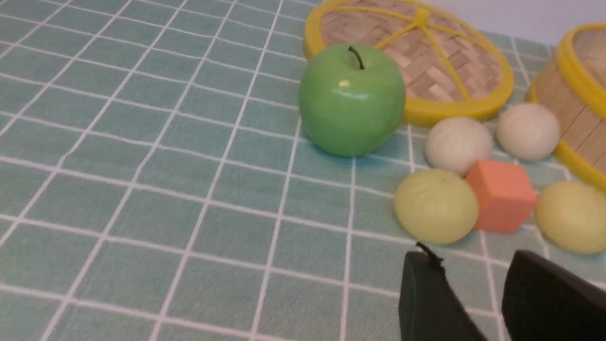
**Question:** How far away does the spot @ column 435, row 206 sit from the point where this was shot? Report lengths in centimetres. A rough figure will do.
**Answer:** 27 centimetres.

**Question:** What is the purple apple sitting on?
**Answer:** The apple is green, and it's on a tiled surface.

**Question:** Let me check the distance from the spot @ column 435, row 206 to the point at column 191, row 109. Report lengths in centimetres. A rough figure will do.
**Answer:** 20 centimetres.

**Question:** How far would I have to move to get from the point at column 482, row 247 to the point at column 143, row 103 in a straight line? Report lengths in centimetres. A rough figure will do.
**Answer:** 27 centimetres.

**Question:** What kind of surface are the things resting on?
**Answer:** They are on a grey-green tiled surface with pale grout lines.

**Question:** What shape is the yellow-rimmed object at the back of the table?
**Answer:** Round

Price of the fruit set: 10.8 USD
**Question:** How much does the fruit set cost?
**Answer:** 10.8 USD

